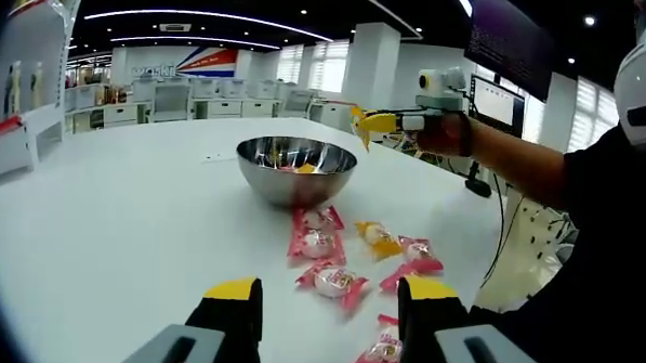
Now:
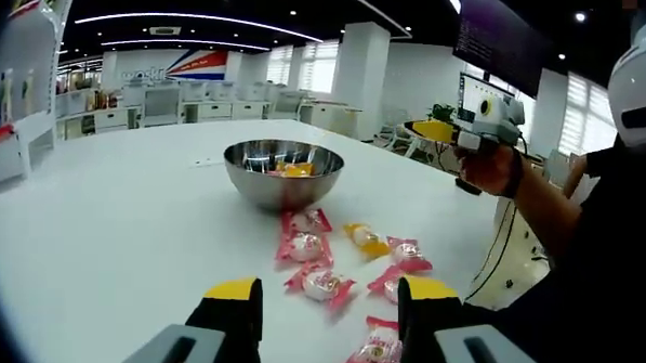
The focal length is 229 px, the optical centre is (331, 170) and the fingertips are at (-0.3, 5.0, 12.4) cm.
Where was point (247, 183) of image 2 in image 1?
[259, 179]
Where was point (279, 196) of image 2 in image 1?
[291, 193]
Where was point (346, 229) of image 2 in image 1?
[359, 227]
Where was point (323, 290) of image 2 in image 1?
[335, 287]
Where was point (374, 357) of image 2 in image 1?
[386, 355]
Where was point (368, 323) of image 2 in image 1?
[380, 321]
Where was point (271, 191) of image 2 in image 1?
[283, 187]
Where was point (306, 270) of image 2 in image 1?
[318, 267]
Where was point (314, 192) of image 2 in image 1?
[326, 189]
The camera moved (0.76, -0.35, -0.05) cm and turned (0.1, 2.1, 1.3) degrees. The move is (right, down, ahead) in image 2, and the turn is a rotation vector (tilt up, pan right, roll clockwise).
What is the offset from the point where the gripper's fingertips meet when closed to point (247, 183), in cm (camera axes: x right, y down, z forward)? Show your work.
Same point in image 1: (259, 179)
Lens distortion: small
Without the rotation = (259, 179) rotated by (-0.1, -2.1, -1.3) degrees = (250, 181)
Parallax in x = 250 - 247 = 3 px, too small to triangulate
Depth by eye ≈ 29.7 cm
Right of the camera ≈ -11.4 cm
Down from the camera ≈ 1.7 cm
From the fingertips = (right, down, depth) - fingertips = (-11.4, 1.7, 29.7) - (-0.3, 5.0, 12.4) = (-11.1, -3.3, 17.3) cm
Is that point where the fingertips would close? no
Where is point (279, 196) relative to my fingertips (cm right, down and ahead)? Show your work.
Same point in image 1: (291, 193)
Lens distortion: small
Without the rotation = (291, 193) rotated by (-0.1, -2.1, -1.3) degrees = (283, 195)
Parallax in x = 283 - 279 = 4 px, too small to triangulate
Depth by eye ≈ 30.5 cm
Right of the camera = (x - centre x) · depth / focal length = (279 - 331) · 30.5 / 229 = -6.9 cm
Down from the camera = (y - centre y) · depth / focal length = (196 - 170) · 30.5 / 229 = 3.5 cm
From the fingertips = (right, down, depth) - fingertips = (-6.9, 3.5, 30.5) - (-0.3, 5.0, 12.4) = (-6.6, -1.5, 18.1) cm
Is that point where the fingertips would close? no
